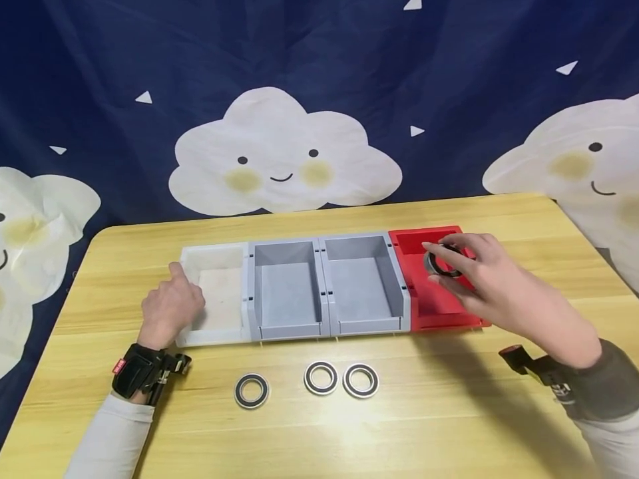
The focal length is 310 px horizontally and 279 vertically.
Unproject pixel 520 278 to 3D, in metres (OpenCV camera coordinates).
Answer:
(0.195, 0.043, 0.330)

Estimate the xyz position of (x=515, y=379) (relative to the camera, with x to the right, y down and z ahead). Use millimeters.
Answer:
(280, 223, 482)

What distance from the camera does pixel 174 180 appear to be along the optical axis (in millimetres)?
583

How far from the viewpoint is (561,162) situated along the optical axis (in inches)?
24.62

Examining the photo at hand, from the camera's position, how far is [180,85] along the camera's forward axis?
446mm

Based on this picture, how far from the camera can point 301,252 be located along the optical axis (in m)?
0.574

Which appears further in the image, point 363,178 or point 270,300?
point 363,178

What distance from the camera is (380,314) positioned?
1.764ft

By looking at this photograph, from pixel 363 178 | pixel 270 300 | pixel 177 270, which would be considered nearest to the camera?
pixel 177 270

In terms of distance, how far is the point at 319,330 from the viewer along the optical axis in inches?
19.18

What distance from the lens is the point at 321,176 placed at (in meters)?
0.629

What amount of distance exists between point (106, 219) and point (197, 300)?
0.377 meters

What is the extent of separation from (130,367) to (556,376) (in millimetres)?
466

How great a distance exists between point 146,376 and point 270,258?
286 mm

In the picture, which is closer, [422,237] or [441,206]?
[422,237]

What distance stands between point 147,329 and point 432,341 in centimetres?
42.9

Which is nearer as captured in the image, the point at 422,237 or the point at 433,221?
the point at 422,237

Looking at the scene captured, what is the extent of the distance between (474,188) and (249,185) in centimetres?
48.0

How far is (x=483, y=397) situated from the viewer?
0.466 metres

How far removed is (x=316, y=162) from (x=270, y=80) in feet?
0.602

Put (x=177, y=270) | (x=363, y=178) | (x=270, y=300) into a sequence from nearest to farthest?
(x=177, y=270), (x=270, y=300), (x=363, y=178)

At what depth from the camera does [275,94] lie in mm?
488

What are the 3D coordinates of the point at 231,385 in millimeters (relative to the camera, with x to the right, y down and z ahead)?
(-134, 246, 463)
